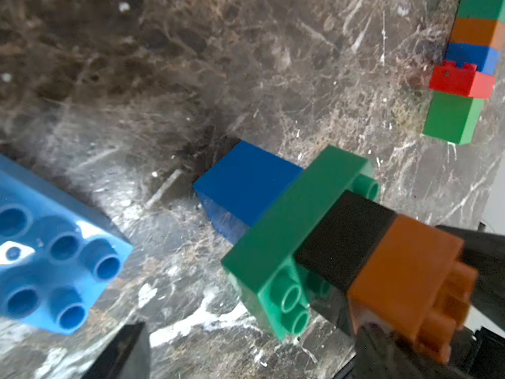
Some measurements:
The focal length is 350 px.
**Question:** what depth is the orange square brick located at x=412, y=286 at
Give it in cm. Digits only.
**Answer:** 9.3

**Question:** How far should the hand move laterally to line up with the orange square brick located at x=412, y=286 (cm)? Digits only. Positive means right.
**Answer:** +4.4

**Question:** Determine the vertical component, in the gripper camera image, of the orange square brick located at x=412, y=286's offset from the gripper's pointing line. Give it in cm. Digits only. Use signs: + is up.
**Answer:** +1.5

